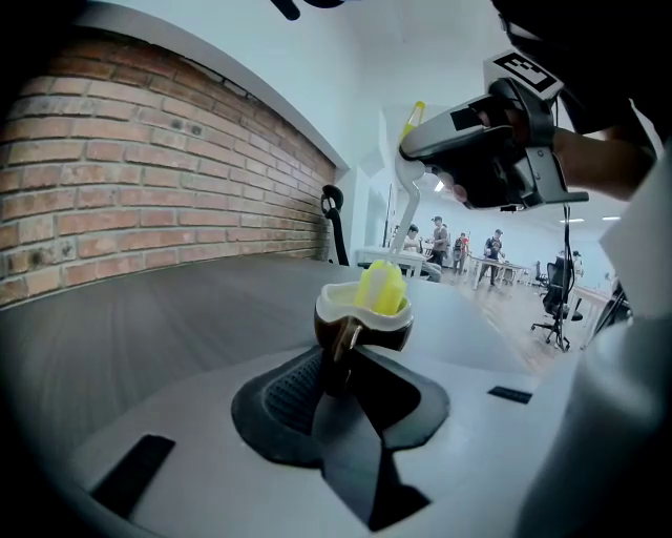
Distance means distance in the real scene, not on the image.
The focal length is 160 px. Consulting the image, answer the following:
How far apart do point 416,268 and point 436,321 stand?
44.44 inches

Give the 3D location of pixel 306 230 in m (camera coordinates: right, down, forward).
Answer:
(-0.202, -0.247, 1.022)

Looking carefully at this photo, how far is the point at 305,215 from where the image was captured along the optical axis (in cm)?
98.3

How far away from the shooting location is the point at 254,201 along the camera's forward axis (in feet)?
2.020

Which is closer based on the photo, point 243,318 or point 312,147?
point 243,318

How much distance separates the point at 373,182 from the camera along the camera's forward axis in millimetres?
1935

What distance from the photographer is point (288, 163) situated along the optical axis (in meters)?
0.741

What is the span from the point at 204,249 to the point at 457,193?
2.197ft

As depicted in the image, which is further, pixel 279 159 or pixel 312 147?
pixel 312 147

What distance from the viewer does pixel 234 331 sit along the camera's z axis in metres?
0.173

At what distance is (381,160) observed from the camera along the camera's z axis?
1276 millimetres

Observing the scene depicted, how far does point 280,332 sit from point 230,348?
6.3 centimetres

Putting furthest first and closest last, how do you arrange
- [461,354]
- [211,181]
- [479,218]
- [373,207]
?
[479,218] → [373,207] → [211,181] → [461,354]

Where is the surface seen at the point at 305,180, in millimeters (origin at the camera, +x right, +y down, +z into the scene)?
(-196, -546, 903)

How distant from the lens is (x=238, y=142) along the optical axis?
465mm

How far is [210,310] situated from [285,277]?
209 millimetres

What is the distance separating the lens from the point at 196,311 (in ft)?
0.632

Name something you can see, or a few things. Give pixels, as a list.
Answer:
- cup (361, 328)
